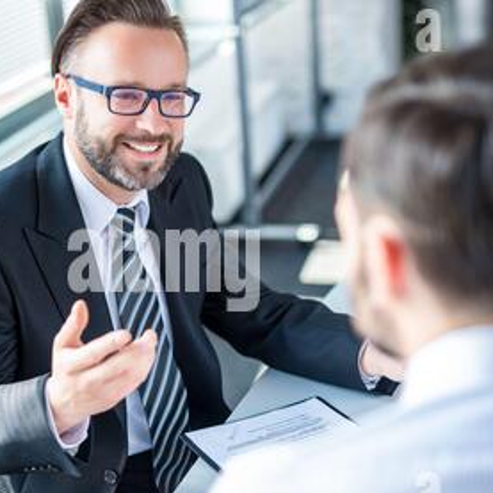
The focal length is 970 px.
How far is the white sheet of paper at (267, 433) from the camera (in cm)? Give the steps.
Opposite edges: (196, 455), (344, 413)
Actual span ~ 20.4 cm
Span in the image = sqrt((344 - 196)**2 + (455 - 413)**2) = 154 px
Distance = focal length * actual span / span in the image = 970 * 20.4 / 154 = 128.5 cm
